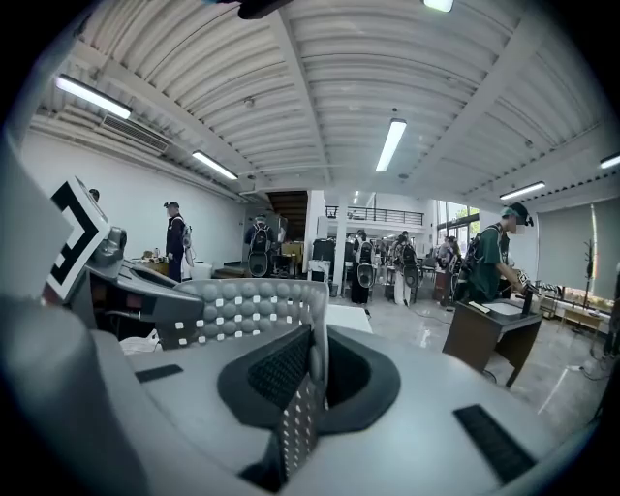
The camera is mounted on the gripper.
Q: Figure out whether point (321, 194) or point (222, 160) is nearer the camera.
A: Point (222, 160)
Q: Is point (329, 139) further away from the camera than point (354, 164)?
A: No
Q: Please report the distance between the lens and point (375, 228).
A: 3.96m
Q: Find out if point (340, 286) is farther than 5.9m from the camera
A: No
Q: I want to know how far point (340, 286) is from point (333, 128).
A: 3.25m
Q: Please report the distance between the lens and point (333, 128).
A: 1.91m
